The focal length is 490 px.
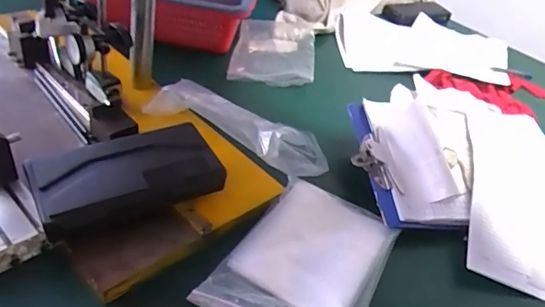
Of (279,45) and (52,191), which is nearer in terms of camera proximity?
(52,191)

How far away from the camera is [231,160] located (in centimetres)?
63.7

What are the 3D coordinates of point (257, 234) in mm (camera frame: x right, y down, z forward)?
(-17, 92, 547)

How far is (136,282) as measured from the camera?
0.481m

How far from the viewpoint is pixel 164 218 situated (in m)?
0.522

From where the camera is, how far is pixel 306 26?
36.29 inches

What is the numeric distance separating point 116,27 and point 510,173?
0.551 m

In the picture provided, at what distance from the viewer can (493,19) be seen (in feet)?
4.529

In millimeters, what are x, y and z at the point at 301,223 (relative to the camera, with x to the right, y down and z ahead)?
(34, 83, 570)

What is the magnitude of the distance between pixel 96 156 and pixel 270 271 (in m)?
0.224

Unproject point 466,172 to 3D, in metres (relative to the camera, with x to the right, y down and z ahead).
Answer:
(0.258, 0.025, 0.648)

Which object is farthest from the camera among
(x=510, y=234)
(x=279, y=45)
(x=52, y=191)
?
(x=279, y=45)

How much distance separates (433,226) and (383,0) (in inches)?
24.12

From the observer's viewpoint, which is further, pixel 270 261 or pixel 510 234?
pixel 510 234

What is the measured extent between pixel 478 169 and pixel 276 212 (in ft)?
0.912

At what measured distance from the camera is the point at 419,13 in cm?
102.8

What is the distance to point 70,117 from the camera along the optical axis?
61.8 cm

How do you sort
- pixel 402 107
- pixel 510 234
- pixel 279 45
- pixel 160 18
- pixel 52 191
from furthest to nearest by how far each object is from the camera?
pixel 279 45 → pixel 160 18 → pixel 402 107 → pixel 510 234 → pixel 52 191

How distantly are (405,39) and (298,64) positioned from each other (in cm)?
27.7

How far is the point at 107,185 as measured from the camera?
497 mm

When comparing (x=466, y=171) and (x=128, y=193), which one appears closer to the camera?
(x=128, y=193)

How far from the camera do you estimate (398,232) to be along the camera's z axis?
1.937 feet

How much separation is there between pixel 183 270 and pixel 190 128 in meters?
0.168
